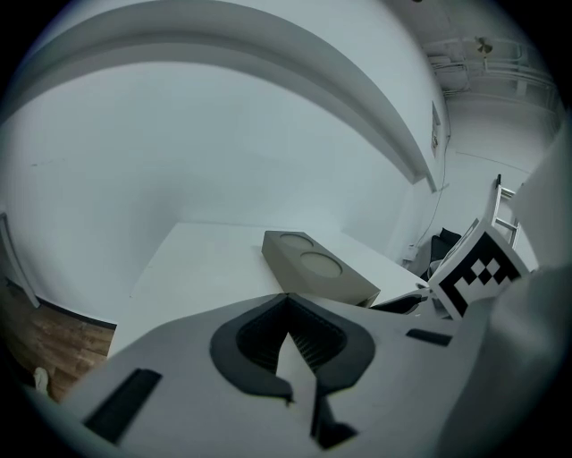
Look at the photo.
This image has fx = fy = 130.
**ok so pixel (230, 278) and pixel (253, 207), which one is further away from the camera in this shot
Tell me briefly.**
pixel (253, 207)

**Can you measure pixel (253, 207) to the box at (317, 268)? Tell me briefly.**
36.7 centimetres

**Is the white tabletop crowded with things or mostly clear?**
The tabletop is mostly clear.

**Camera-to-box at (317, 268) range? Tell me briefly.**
Depth: 22.0 centimetres.

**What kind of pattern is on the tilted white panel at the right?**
It has a blocky black-and-white pattern of squares, like a printed tracking marker.

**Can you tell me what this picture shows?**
A fisheye view from a gripper looks across a white table holding a grey block with round recesses, with pale walls around it and a black-and-white marker off to the right.

